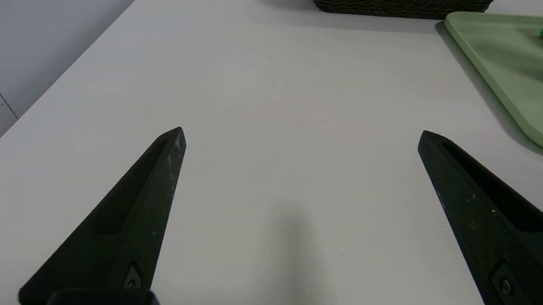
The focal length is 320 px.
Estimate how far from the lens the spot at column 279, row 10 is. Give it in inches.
17.4 inches
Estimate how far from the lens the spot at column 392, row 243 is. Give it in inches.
7.6 inches
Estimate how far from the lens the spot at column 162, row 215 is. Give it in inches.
3.9 inches
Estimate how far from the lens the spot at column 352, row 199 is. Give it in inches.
8.4 inches
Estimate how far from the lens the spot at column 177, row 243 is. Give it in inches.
7.5 inches
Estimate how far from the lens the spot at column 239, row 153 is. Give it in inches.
9.6 inches
